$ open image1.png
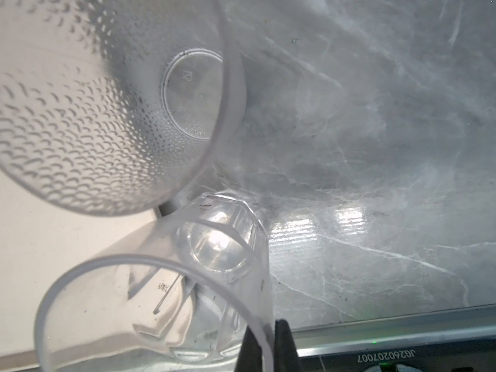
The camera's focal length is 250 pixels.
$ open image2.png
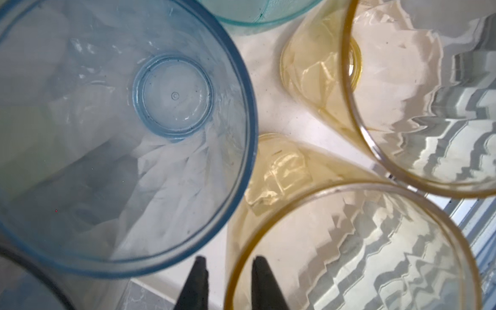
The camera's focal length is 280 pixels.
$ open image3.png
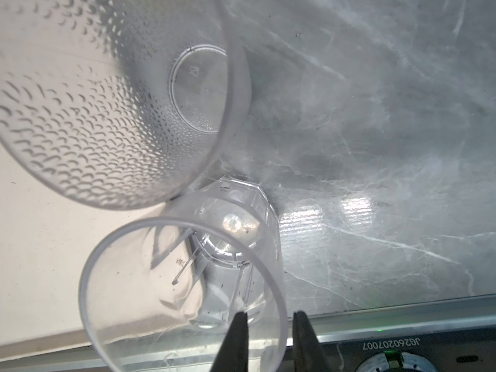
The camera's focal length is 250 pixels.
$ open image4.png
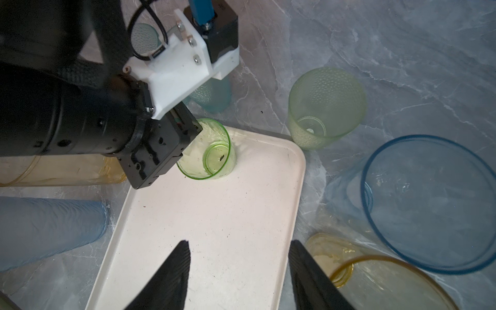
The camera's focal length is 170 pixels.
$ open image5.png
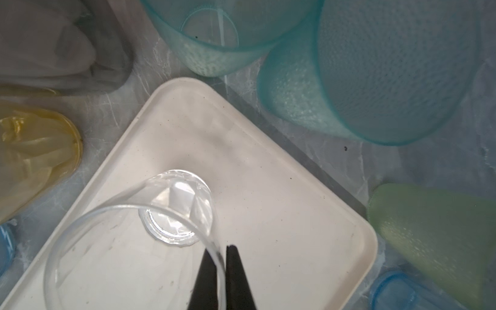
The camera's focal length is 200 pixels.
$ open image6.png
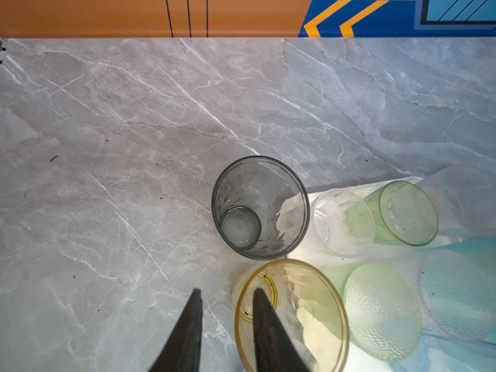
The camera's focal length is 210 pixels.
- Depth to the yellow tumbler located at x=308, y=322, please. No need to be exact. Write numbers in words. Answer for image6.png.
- Sixteen centimetres
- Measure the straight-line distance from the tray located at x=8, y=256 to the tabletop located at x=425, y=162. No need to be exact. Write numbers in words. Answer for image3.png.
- Thirty-three centimetres
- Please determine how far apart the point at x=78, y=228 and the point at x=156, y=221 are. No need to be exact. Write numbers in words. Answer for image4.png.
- Ten centimetres
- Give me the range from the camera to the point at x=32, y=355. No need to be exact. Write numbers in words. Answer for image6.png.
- Twenty-two centimetres
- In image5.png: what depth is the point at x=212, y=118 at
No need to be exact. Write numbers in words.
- Eighteen centimetres
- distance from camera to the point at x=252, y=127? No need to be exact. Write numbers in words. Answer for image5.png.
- Nineteen centimetres
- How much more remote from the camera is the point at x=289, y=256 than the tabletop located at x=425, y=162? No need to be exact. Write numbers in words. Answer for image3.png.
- Three centimetres
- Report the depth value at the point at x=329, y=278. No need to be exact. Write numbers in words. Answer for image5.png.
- Twenty-four centimetres
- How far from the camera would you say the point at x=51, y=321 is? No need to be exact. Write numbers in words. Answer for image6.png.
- Twenty-three centimetres
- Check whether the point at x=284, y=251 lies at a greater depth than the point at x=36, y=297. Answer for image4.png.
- Nope
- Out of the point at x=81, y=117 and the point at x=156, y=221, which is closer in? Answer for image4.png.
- The point at x=81, y=117
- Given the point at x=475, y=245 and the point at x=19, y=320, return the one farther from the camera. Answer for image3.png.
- The point at x=19, y=320
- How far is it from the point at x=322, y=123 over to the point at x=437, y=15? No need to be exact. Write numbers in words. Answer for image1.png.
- Eight centimetres
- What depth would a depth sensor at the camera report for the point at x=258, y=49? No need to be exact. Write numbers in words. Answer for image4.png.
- Thirty-three centimetres
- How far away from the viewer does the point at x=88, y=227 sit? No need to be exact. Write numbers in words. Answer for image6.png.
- Twenty-seven centimetres
